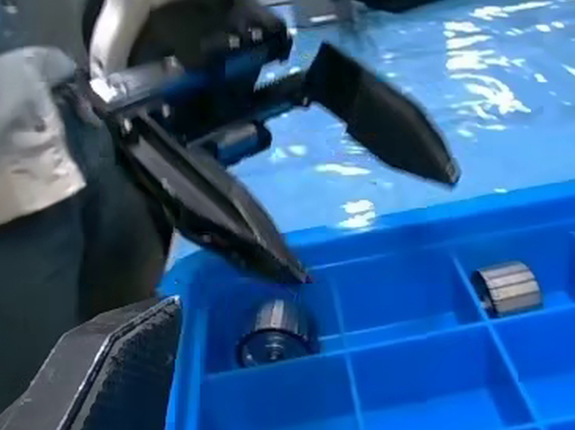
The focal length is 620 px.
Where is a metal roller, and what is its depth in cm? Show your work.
Location: (282, 336)
Opposite edges: (242, 337), (312, 323)
Apparent size = √((312 − 242)² + (337 − 323)²) = 71 px
True size ≈ 2.9 cm
Distance = focal length × true size ÷ apparent size = 620 × 2.9 ÷ 71 = 25.3 cm
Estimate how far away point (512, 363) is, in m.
0.23
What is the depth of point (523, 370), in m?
0.23
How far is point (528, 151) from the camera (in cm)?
42.6
